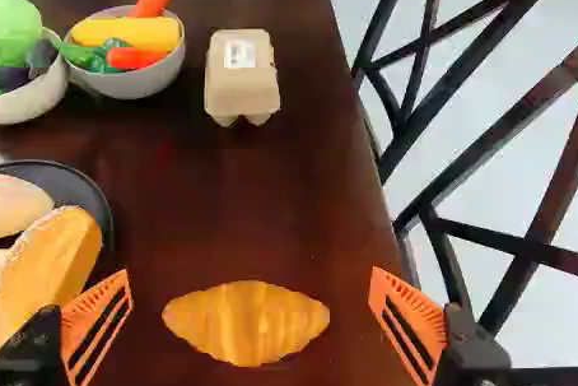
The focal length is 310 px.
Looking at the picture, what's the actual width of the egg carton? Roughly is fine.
0.09 m wide.
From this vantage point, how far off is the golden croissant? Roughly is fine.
Somewhere near 0.24 m.
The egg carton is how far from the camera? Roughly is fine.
Estimated at 0.38 m.
